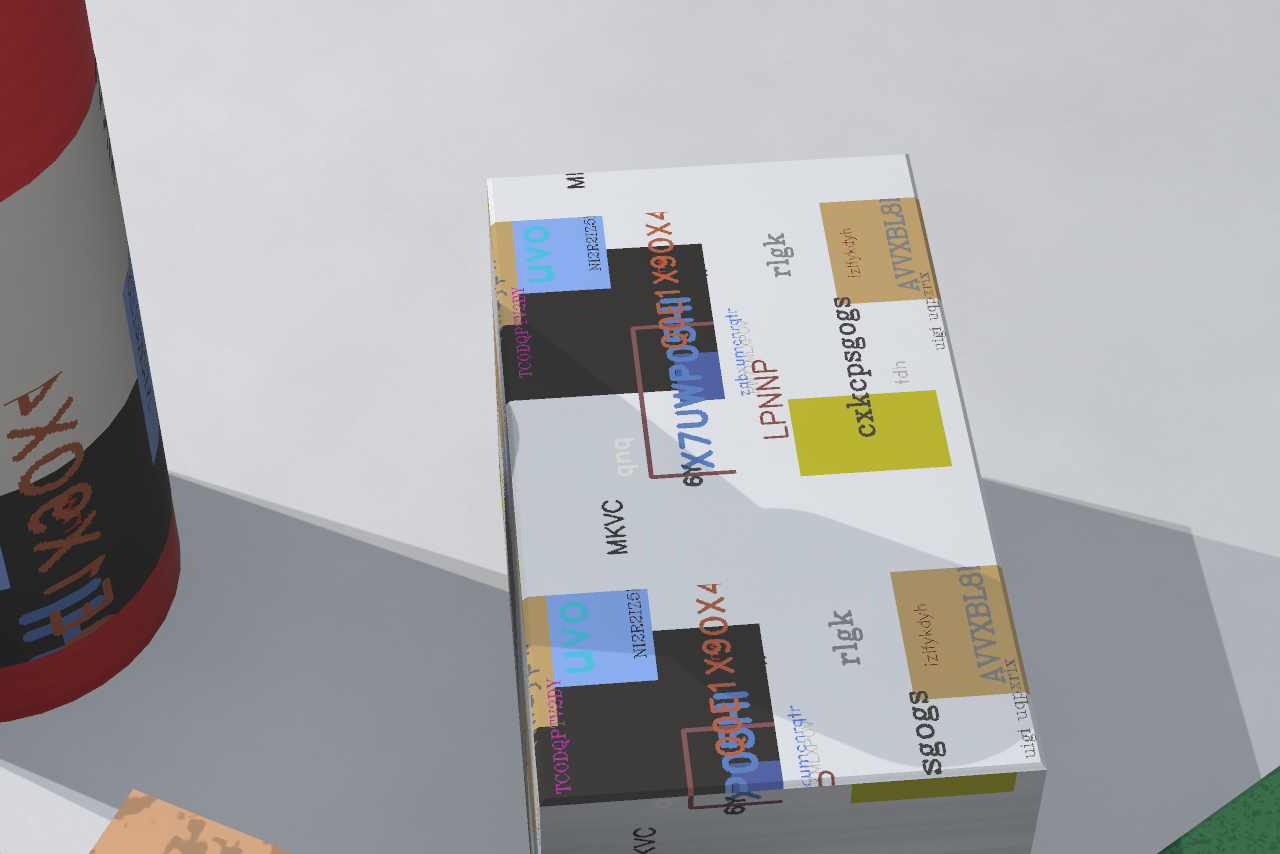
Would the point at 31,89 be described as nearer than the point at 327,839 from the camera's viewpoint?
Yes

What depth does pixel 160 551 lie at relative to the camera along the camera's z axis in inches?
19.94

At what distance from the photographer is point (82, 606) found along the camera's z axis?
1.606 ft

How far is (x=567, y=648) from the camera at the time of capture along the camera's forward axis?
0.42 m

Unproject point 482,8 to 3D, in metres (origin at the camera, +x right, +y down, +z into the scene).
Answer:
(-0.034, -0.090, 0.627)

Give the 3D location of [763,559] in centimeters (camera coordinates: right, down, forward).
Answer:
(1.8, 2.0, 42.8)

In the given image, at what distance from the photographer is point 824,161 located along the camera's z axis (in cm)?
48.5

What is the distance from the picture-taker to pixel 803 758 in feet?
1.33

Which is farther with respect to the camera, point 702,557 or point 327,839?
point 327,839

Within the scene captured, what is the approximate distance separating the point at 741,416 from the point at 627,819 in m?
0.07

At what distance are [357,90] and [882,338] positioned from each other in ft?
0.62

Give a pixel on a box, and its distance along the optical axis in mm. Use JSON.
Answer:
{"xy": [748, 521], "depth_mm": 433}

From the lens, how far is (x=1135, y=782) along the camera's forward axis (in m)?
0.49

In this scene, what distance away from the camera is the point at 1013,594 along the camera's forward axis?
0.52 m

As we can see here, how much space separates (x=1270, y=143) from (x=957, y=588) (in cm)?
21.2

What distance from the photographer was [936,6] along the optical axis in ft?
2.06

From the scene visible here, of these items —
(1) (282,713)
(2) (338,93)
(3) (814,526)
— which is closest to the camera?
(3) (814,526)

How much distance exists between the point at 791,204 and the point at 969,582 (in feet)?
0.27
